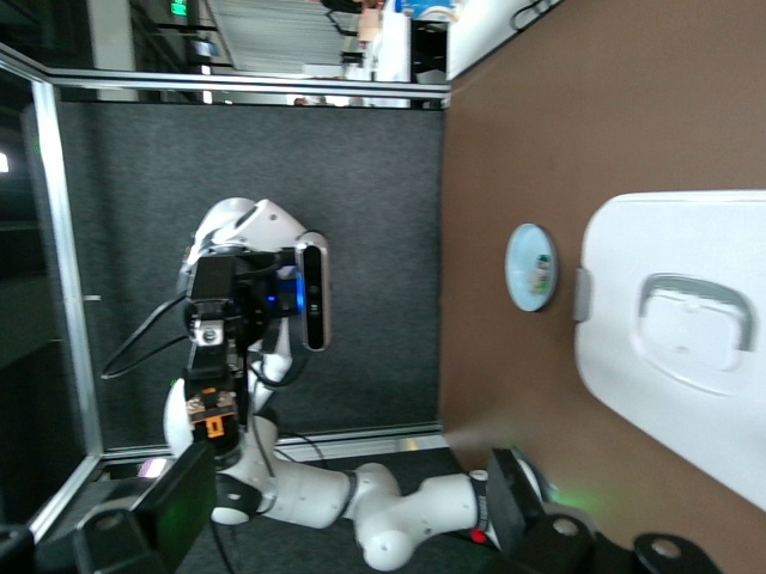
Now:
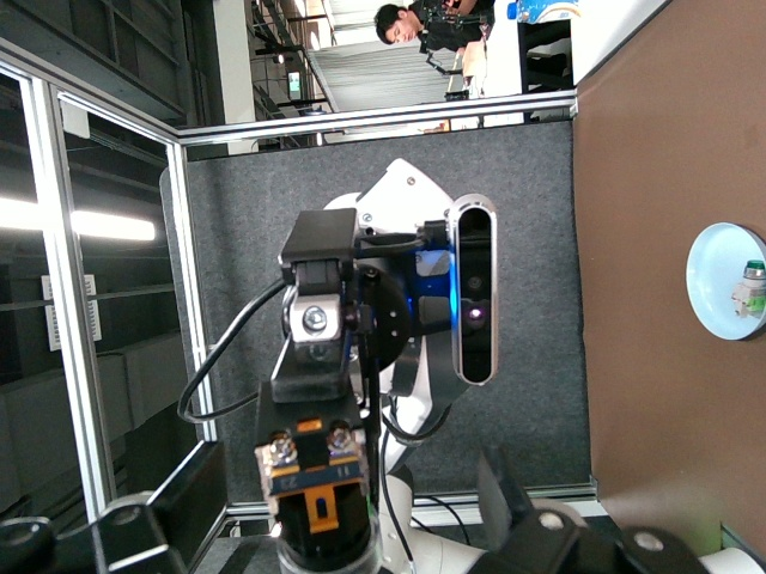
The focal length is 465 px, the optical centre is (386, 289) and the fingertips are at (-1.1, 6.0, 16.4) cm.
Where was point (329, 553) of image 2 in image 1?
[218, 447]
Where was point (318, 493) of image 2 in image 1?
[213, 420]
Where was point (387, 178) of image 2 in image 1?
[257, 215]
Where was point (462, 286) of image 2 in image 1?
[306, 290]
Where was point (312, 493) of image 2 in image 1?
[210, 420]
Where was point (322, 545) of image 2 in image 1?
[214, 443]
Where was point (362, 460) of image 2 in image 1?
[234, 404]
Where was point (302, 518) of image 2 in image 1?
[205, 431]
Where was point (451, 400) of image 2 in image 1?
[305, 357]
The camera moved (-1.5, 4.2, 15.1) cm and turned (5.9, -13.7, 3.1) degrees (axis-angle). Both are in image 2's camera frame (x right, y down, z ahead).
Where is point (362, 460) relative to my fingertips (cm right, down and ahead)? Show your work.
In image 1: (234, 404)
Lens distortion: small
Without the rotation = (234, 404) rotated by (-5.9, 13.7, -3.1) degrees = (355, 455)
Parallax in x = 355 - 362 = -7 px, too small to triangulate
Estimated depth ~ 15.3 cm
Right of the camera = (x - centre x) * depth / focal length = (362 - 386) * 15.3 / 465 = -0.8 cm
Down from the camera = (y - centre y) * depth / focal length = (460 - 289) * 15.3 / 465 = 5.6 cm
From the fingertips = (right, down, depth) - fingertips = (-0.8, 5.6, 15.3) - (-1.1, 6.0, 16.4) = (0.3, -0.4, -1.1) cm
Between the fingers? yes
